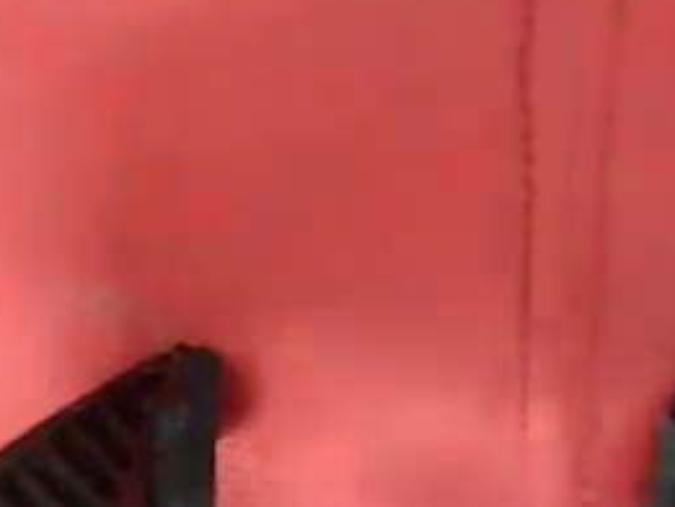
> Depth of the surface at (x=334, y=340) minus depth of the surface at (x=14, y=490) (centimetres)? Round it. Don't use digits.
Two centimetres.
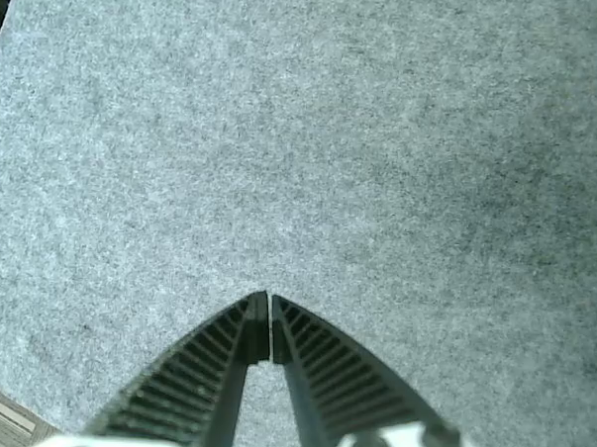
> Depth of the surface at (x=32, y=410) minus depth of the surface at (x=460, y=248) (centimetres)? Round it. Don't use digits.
Five centimetres.
